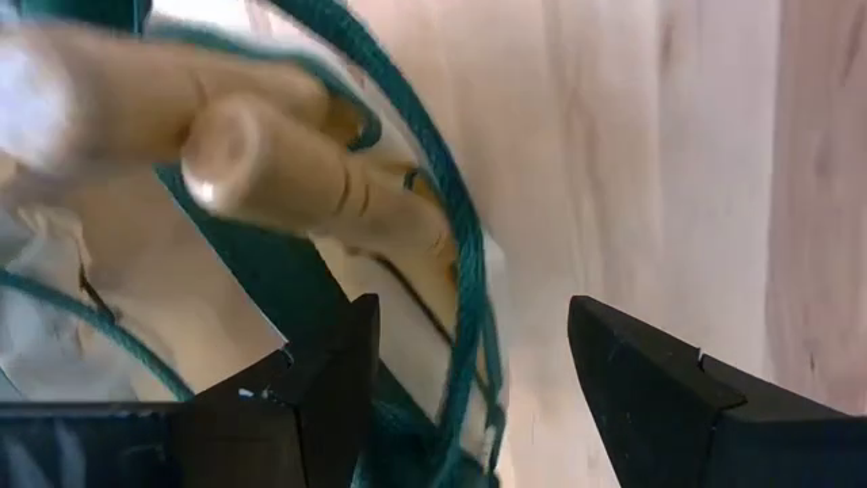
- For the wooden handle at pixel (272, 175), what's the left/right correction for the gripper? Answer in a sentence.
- The left-right offset of the wooden handle at pixel (272, 175) with respect to the end effector is 34 mm left.
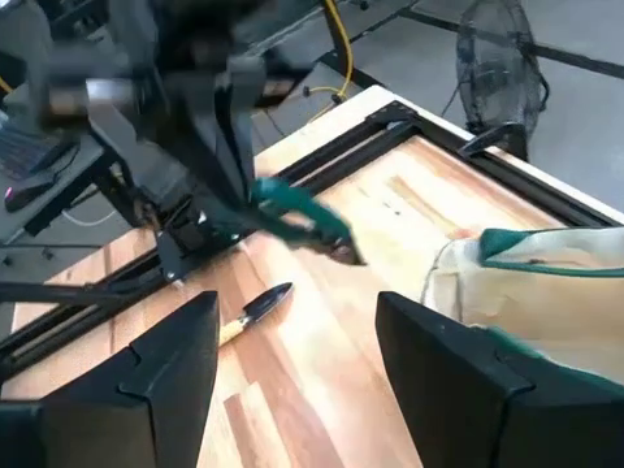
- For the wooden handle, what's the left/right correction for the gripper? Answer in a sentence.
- The left-right offset of the wooden handle with respect to the end effector is 50 mm left.
